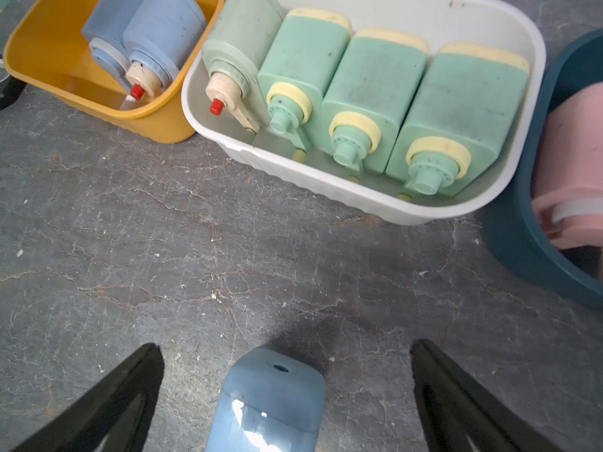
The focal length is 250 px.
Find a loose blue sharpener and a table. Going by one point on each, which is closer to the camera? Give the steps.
Loose blue sharpener: at (271, 399), depth: about 12.6 cm
Table: at (201, 254), depth: about 24.1 cm
Compare the depths: 12.6 < 24.1
Closer to the camera: loose blue sharpener
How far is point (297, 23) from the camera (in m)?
0.19
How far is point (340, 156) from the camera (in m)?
0.18
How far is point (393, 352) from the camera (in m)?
0.19
